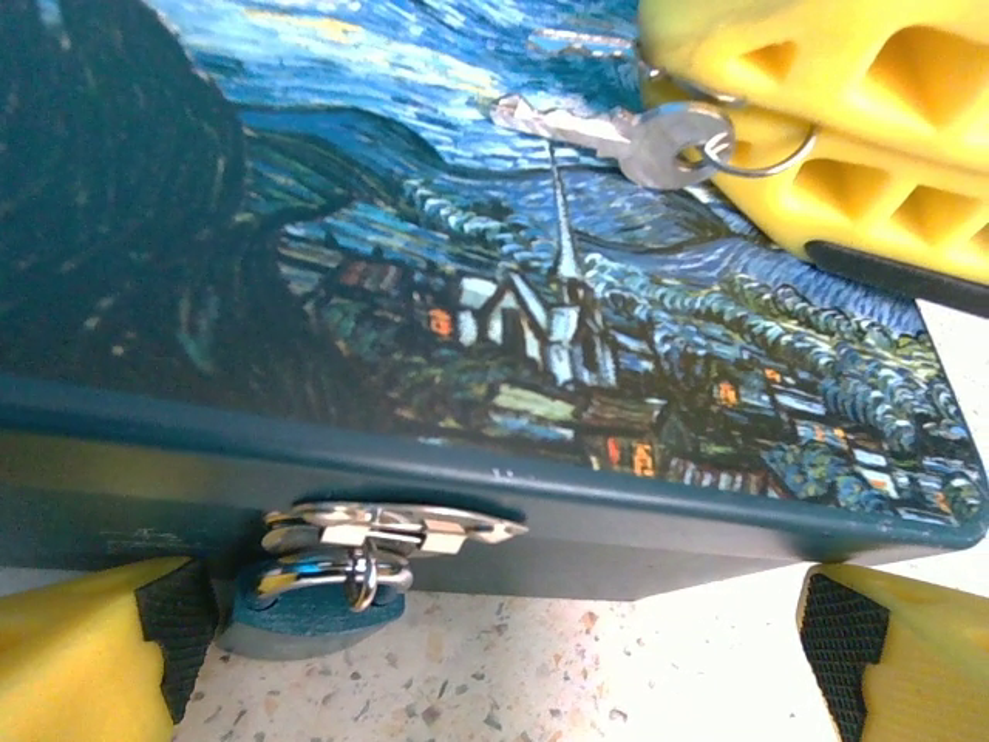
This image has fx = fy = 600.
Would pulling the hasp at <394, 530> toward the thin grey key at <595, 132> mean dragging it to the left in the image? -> no
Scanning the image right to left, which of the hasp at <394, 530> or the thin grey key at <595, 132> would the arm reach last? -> the hasp
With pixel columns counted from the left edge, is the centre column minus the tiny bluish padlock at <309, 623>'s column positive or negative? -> positive
